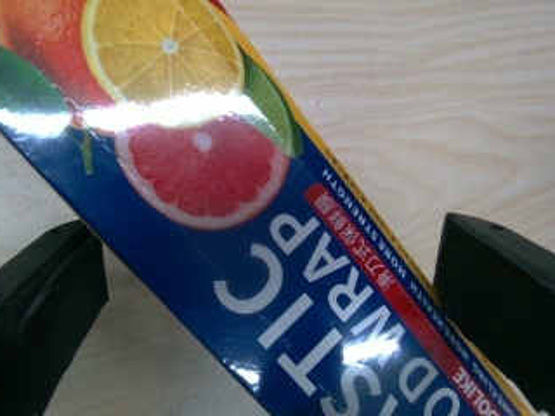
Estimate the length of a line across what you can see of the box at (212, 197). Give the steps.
Real size ~ 4.9 cm
Edges: (133, 272), (302, 114)
Size in pixels = sqrt((302 - 133)**2 + (272 - 114)**2) = 231 px
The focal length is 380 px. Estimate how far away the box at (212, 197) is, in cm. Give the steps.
Depth = focal length * real size / size in pixels = 380 * 4.9 / 231 = 8.1 cm
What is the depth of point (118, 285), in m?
0.118
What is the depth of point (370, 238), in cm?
8.6
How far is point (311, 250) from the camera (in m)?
0.081
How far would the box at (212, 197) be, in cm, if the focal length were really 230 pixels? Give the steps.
Depth = focal length * real size / size in pixels = 230 * 4.9 / 231 = 4.9 cm
